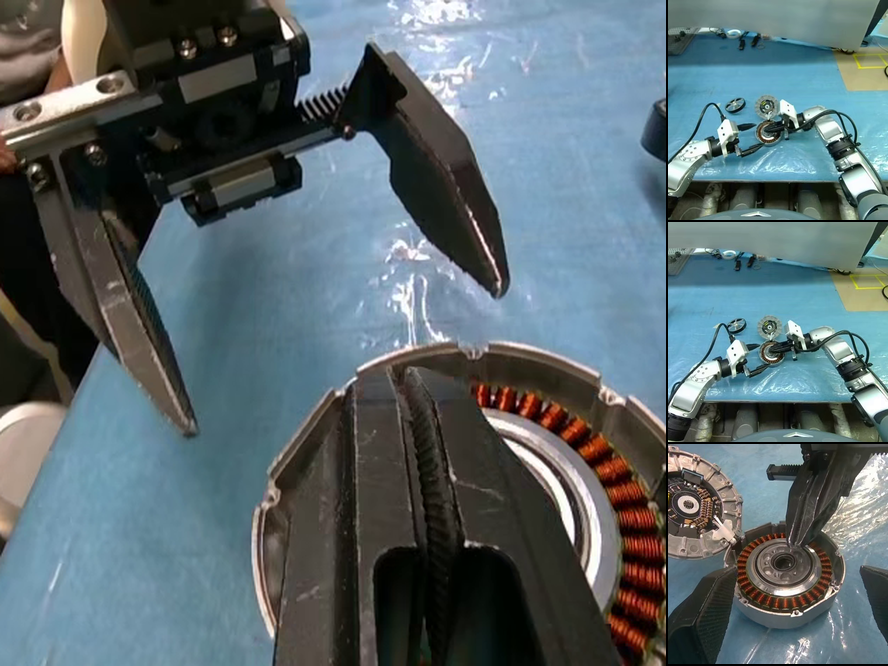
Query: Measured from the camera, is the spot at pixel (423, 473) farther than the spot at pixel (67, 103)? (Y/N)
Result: N
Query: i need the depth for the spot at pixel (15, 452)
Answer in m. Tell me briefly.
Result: 0.310 metres.
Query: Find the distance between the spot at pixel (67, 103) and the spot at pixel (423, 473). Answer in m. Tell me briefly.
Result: Somewhere around 0.121 metres.
